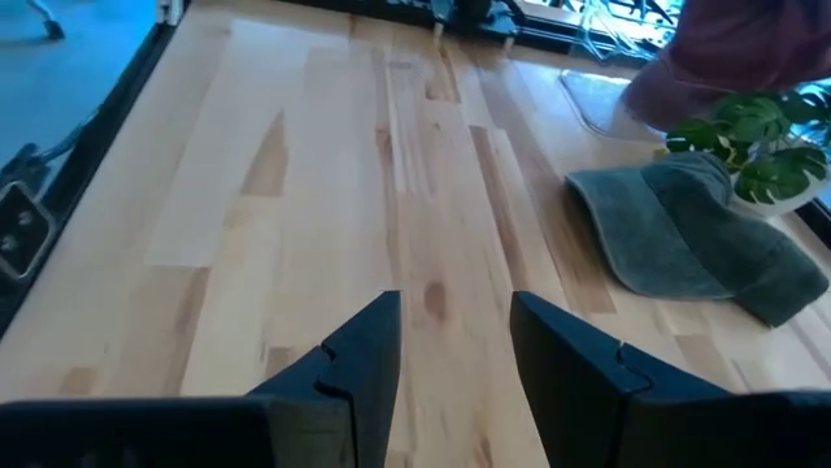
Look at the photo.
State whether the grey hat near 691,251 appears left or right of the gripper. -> right
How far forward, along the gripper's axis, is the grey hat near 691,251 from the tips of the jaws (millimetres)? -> 237
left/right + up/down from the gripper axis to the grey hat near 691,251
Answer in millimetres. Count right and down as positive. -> (222, 83)
